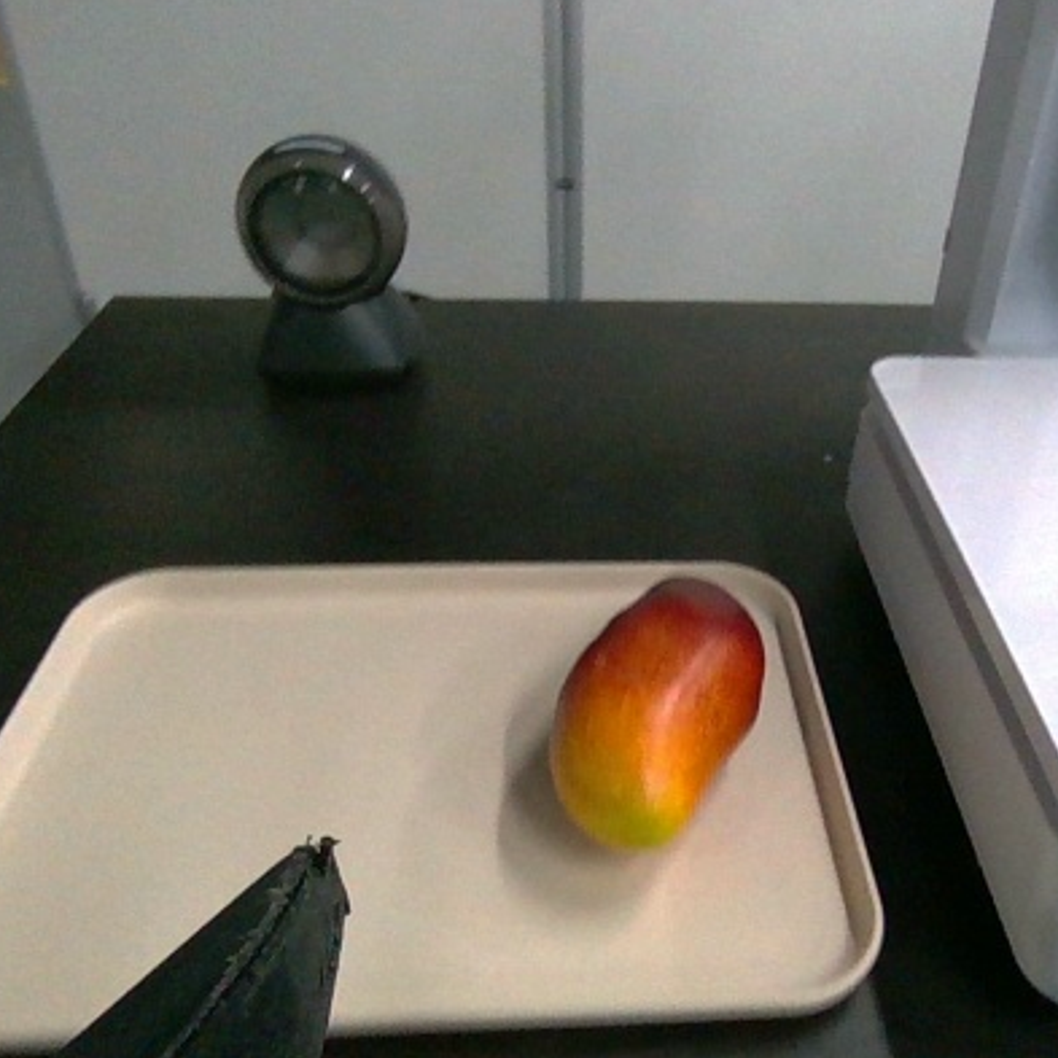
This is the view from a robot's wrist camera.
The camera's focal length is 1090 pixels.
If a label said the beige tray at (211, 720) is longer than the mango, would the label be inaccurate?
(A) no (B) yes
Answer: A
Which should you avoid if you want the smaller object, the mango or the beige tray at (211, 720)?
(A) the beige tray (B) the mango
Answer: A
